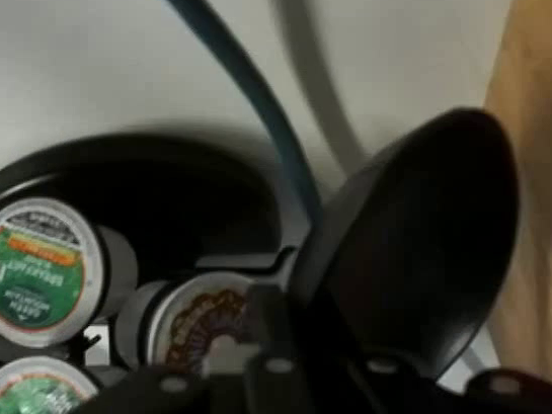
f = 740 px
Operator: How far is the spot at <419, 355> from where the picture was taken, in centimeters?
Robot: 19.3 centimeters.
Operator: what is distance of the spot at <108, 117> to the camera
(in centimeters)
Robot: 26.6 centimeters.
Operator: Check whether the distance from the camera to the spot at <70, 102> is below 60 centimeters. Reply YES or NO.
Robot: YES.
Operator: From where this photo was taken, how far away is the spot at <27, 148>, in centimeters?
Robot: 27.2 centimeters.
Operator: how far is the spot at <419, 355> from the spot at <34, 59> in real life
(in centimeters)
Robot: 14.8 centimeters.
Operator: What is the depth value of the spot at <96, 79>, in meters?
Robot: 0.248 meters.
